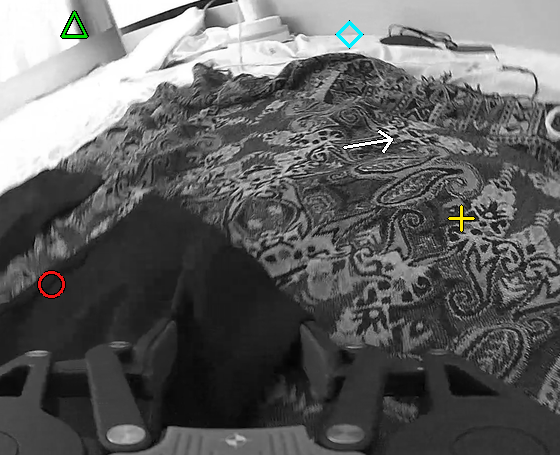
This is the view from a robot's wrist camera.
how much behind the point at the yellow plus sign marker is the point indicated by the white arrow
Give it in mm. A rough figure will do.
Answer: 83 millimeters
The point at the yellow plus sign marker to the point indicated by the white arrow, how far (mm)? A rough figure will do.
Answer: 106 millimeters
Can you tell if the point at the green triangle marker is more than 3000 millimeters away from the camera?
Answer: No
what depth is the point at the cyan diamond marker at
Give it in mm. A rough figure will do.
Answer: 711 millimeters
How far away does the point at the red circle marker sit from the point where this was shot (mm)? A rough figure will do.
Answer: 235 millimeters
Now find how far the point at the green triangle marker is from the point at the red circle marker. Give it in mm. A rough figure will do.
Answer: 1590 millimeters
